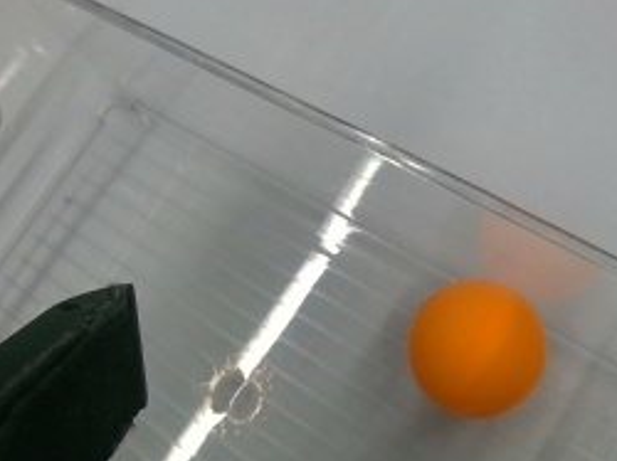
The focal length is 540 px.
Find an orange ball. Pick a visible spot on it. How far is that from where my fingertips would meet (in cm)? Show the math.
Where the fingertips would meet: pixel (403, 304), depth: about 11.4 cm
Orange ball: pixel (475, 336), depth: about 14.9 cm
Forward = object depth - fingertip depth = 14.9 - 11.4 = 3.5 cm
Right of the fingertips: about 2.3 cm
Down from the fingertips: about 1.1 cm
Straight-line distance = sqrt(forward^2 + right^2 + down^2) = sqrt(3.5^2 + 2.3^2 + 1.1^2) = 4.3 cm
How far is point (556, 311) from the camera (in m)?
0.187
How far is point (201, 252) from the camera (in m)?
0.214
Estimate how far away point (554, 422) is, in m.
0.178
